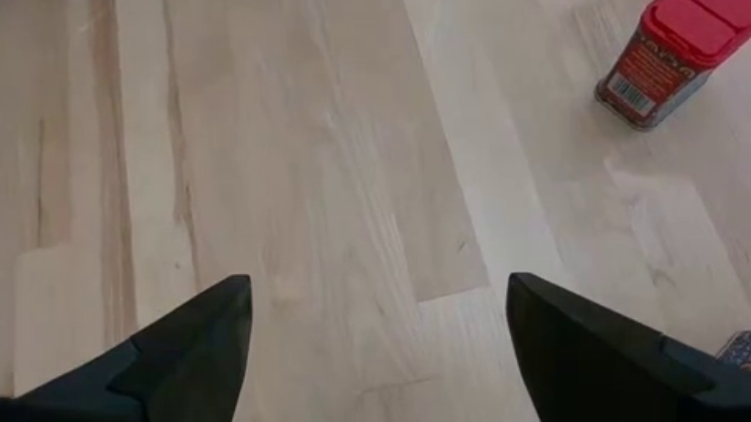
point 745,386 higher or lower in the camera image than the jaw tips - lower
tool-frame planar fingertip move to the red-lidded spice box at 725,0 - right by 199 millimeters / up by 64 millimeters
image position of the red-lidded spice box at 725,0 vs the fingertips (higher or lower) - higher
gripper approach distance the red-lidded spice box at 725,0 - 188 millimeters
